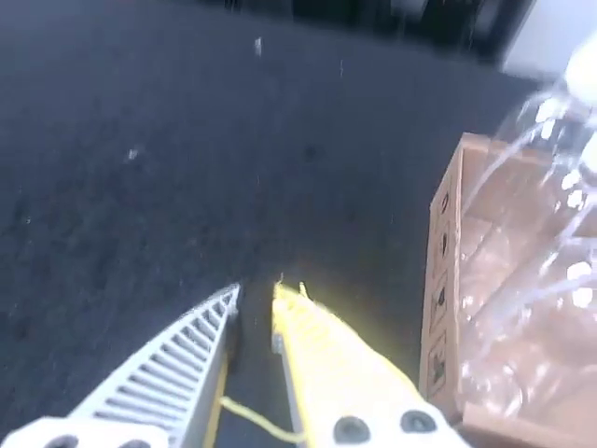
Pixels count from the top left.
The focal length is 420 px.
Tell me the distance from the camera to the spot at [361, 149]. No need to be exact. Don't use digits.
twenty-eight centimetres

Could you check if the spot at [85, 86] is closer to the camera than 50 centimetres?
yes

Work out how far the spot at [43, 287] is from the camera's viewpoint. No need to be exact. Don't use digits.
twenty-one centimetres

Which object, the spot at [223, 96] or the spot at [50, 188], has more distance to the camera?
the spot at [223, 96]

